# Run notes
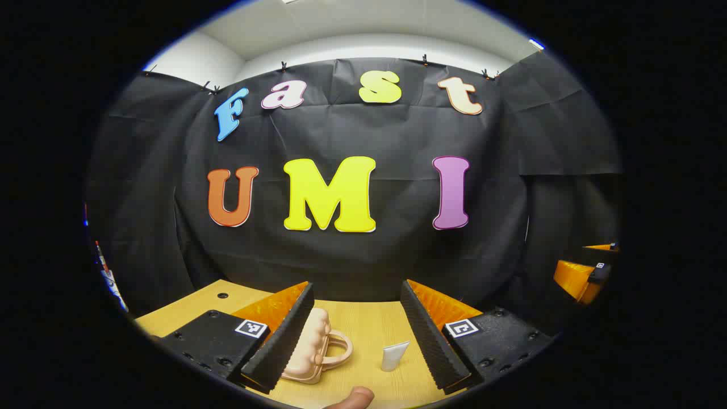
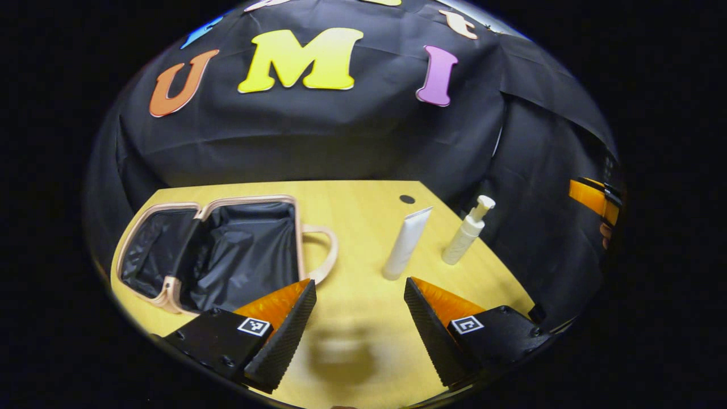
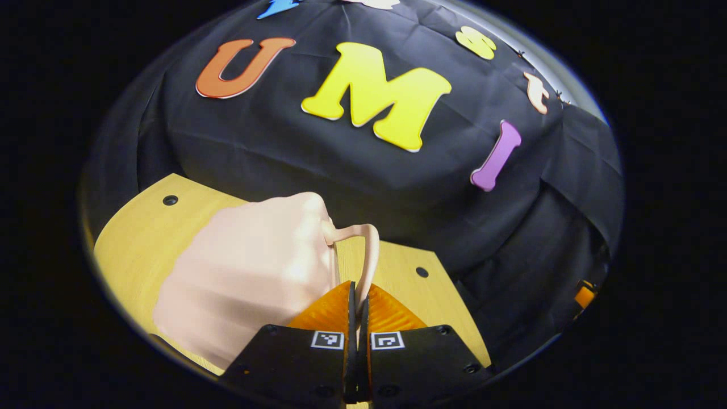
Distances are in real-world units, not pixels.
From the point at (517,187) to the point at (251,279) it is 92.0 cm.
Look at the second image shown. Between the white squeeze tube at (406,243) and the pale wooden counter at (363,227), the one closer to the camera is the white squeeze tube.
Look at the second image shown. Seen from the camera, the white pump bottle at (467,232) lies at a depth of 30.2 cm.
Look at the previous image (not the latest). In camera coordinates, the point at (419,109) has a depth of 51.9 cm.
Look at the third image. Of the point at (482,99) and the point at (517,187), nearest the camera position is the point at (482,99).
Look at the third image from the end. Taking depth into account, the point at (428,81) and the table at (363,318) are 117.3 cm apart.
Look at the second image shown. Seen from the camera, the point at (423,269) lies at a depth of 33.9 cm.
